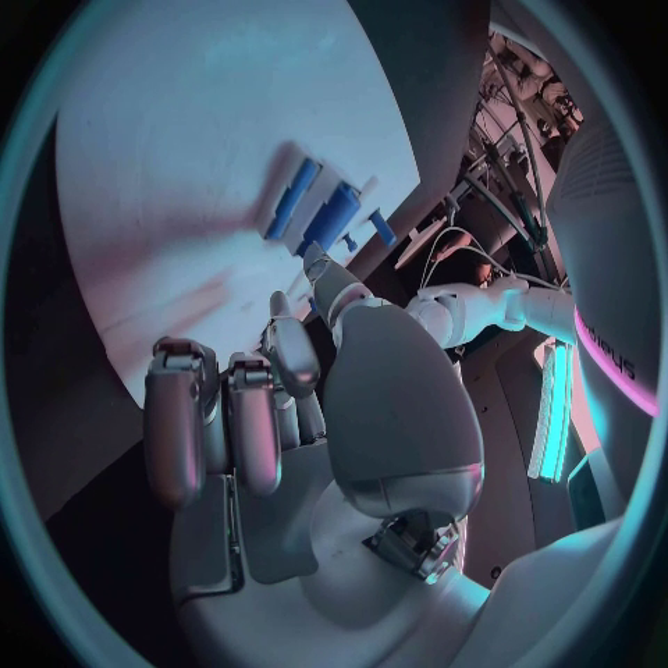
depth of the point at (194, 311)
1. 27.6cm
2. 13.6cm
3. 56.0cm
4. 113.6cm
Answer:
2
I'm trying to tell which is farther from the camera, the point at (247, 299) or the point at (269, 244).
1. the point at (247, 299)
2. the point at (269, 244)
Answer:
1
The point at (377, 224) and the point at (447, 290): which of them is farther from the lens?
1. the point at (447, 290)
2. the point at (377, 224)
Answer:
1
